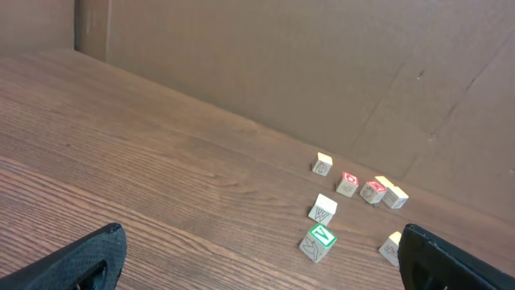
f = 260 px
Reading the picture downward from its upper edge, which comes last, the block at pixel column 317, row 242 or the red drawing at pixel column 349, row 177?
the block
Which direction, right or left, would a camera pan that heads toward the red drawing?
right
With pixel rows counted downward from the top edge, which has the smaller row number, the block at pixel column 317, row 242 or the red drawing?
the red drawing
